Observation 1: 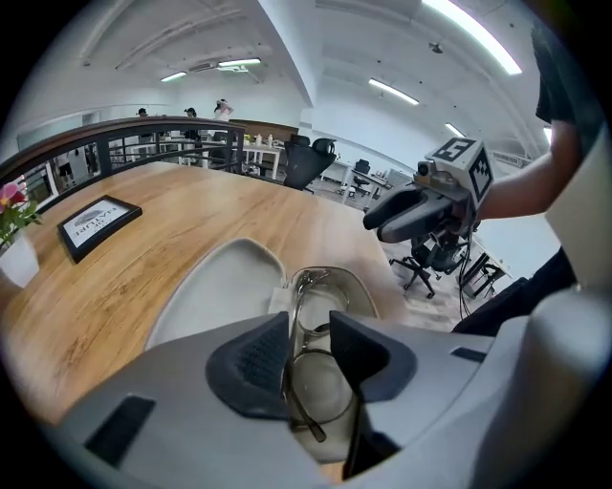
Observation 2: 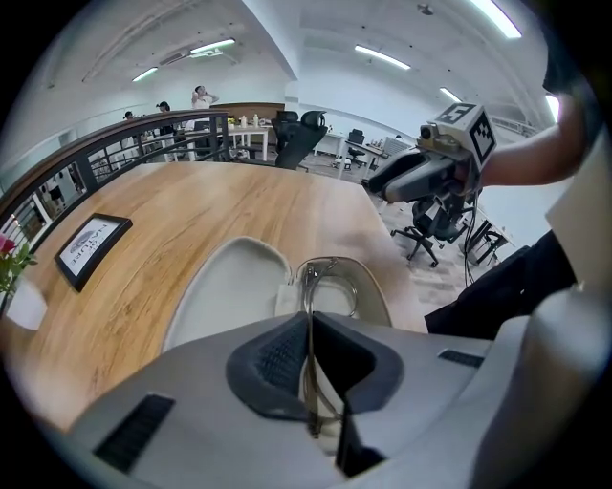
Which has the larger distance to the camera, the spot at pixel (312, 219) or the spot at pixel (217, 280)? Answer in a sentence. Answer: Comparing how far the spot at pixel (312, 219) and the spot at pixel (217, 280) are from the camera, the farther is the spot at pixel (312, 219).
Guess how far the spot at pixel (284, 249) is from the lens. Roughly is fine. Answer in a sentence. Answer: The distance between the lens and the spot at pixel (284, 249) is 192 mm.
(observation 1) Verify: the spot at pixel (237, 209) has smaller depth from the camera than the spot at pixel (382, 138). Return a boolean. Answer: true
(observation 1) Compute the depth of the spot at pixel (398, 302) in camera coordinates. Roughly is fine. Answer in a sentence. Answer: Looking through the camera, the spot at pixel (398, 302) is about 187 mm away.
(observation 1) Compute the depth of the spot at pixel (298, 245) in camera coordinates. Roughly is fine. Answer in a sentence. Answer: The distance between the camera and the spot at pixel (298, 245) comes out to 235 mm.
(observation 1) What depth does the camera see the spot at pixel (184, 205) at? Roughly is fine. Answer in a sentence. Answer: The camera depth at the spot at pixel (184, 205) is 237 mm.
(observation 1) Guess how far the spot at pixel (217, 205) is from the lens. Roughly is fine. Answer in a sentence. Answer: The picture puts the spot at pixel (217, 205) at a depth of 269 mm.
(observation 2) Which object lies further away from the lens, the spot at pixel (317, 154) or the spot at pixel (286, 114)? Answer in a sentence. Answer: Of the spot at pixel (317, 154) and the spot at pixel (286, 114), the camera is farther from the spot at pixel (317, 154).
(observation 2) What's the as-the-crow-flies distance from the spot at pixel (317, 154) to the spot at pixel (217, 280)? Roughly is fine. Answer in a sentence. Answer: In the real scene, the spot at pixel (317, 154) and the spot at pixel (217, 280) are separated by 4873 mm, point to point.
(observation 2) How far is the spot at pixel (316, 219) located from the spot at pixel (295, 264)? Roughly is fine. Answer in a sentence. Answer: The distance from the spot at pixel (316, 219) to the spot at pixel (295, 264) is 111 mm.
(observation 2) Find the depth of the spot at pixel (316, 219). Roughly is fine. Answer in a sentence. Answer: From the lens, the spot at pixel (316, 219) is about 259 mm away.
